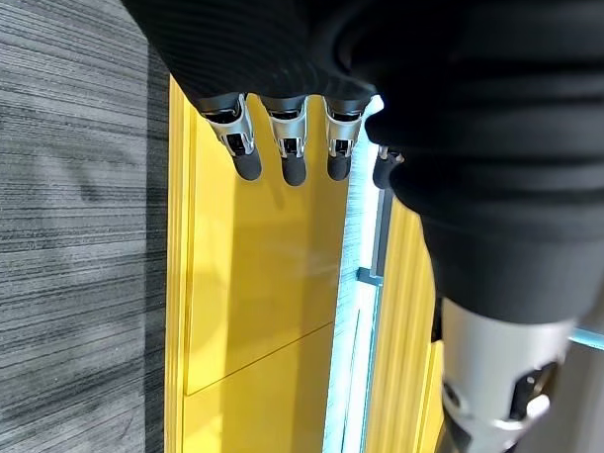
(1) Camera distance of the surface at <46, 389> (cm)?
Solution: 49.7 cm
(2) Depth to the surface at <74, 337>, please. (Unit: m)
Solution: 0.524 m
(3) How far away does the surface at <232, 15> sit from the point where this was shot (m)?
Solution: 0.066 m
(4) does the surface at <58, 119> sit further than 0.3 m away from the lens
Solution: yes
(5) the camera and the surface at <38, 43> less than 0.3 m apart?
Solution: no
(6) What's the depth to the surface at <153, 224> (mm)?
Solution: 616 mm
